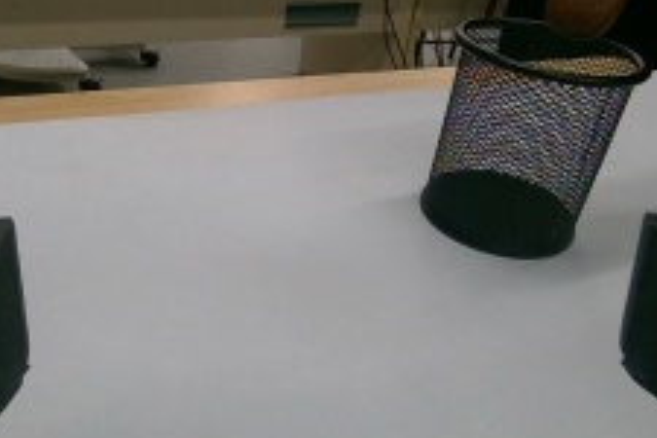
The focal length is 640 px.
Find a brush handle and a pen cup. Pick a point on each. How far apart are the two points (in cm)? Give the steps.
Brush handle: at (585, 4), depth ≈ 27.5 cm
Pen cup: at (547, 83), depth ≈ 27.1 cm
Offset across the image ≈ 4.0 cm
Depth offset = 27.5 - 27.1 = 0.4 cm
Straight-line distance = √(offset across the image² + depth offset²) = √(4.0² + 0.4²) = 4.0 cm
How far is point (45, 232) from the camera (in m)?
0.305
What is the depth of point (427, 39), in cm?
175.0
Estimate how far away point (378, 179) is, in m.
0.379
